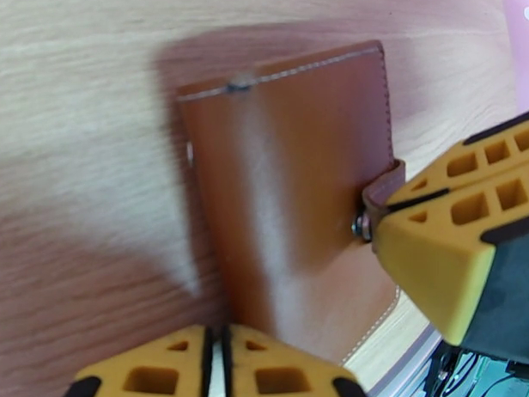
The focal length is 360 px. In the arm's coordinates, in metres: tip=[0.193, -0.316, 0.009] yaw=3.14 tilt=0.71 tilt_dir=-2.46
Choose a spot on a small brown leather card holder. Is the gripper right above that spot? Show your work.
Small brown leather card holder: at (291, 134)
Where the gripper would land: (212, 330)
Offset right in the picture ≈ 0.011 m
Offset up in the picture ≈ 0.054 m
Picture right, in the arm's axes = (cos(yaw), sin(yaw)) = (cos(3.14), sin(3.14)) = (-1.000, 0.002)
Picture up, in the arm's axes = (-sin(yaw), cos(yaw)) = (-0.002, -1.000)
Move = offset right · picture right + offset up · picture up = 0.011 · (-1.000, 0.002) + 0.054 · (-0.002, -1.000) = (-0.011, -0.054) m
Goal = tip + move = (0.193, -0.316) + (-0.011, -0.054) = (0.182, -0.370) m
Length of the move = √((-0.011)² + (-0.054)²) = 0.055 m
Lined up (within 0.02 m)? 0.055 ≥ 0.02, so no
